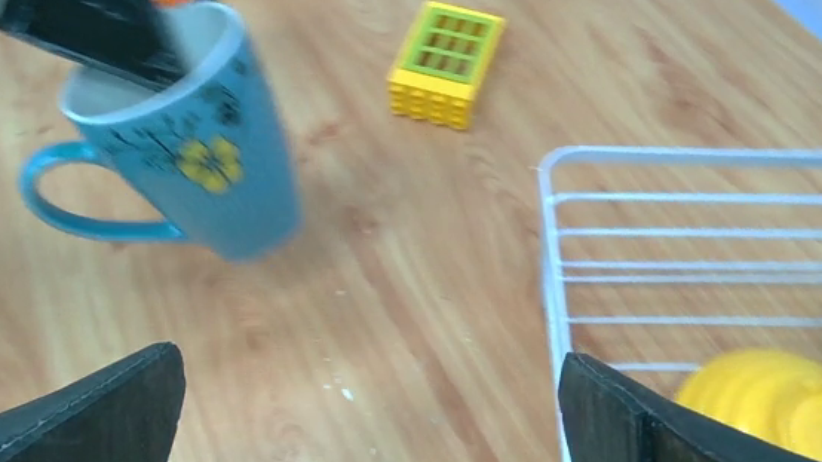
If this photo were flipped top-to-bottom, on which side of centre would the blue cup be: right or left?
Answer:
left
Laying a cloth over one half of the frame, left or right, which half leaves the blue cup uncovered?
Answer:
right
